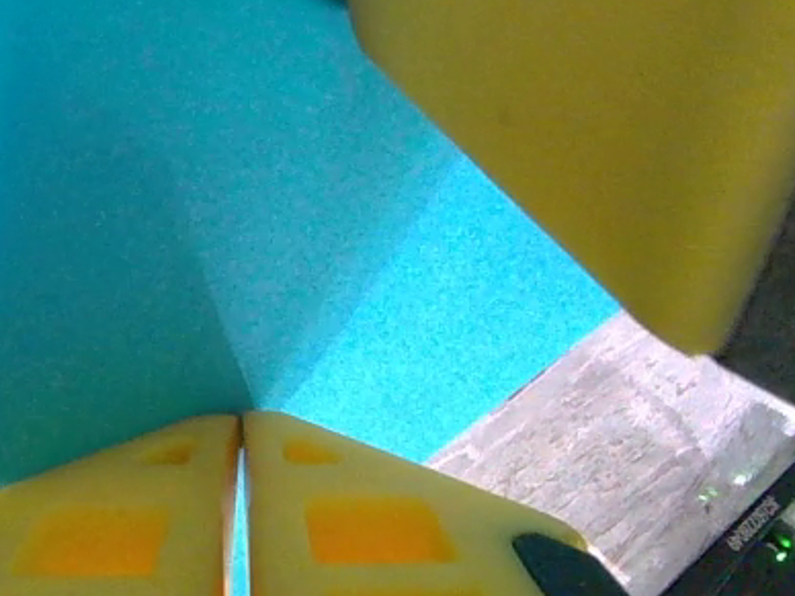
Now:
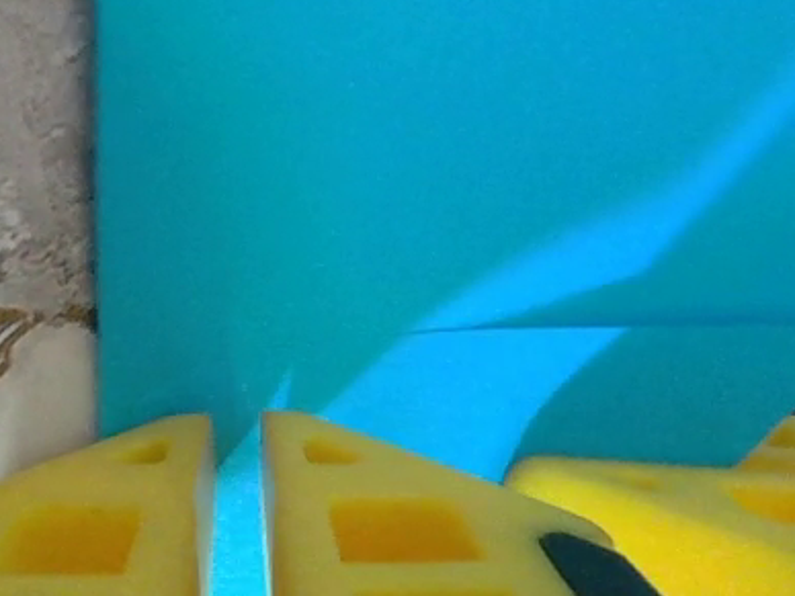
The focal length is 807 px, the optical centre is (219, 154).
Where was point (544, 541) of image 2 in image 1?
on the gripper
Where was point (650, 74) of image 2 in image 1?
out of view
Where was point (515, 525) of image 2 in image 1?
on the gripper
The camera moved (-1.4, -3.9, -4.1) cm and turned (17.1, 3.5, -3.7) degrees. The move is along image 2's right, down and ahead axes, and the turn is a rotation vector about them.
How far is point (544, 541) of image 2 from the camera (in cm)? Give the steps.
Match in image 1: it moves with the camera, so can't triangulate
Depth by eye ≈ 6.1 cm
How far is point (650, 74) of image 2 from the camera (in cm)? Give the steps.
Match in image 1: out of view, so can't triangulate
Depth by eye ≈ 10.1 cm
